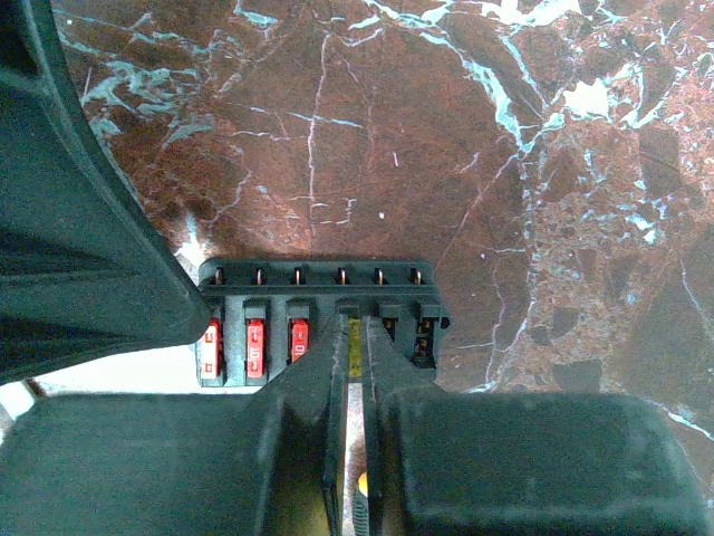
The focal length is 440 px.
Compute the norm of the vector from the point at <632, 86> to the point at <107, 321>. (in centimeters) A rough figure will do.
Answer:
22cm
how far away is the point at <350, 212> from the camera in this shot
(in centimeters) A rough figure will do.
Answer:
18cm
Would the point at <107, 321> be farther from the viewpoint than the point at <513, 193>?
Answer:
no
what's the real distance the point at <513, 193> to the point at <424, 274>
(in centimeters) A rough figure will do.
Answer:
5cm
